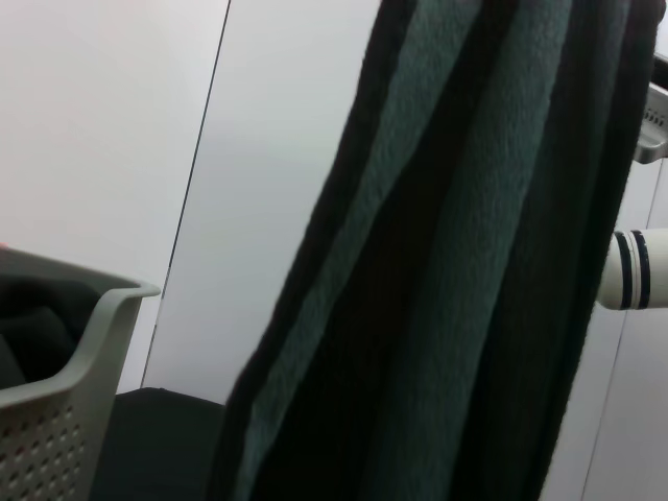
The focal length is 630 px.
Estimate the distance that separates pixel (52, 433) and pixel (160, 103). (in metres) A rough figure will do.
0.55 metres.

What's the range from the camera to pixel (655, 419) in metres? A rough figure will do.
0.86 metres.

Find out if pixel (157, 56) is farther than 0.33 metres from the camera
Yes.

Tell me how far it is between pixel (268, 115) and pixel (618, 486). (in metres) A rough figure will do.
0.68 metres.

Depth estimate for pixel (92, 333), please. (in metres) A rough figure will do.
0.26 metres.

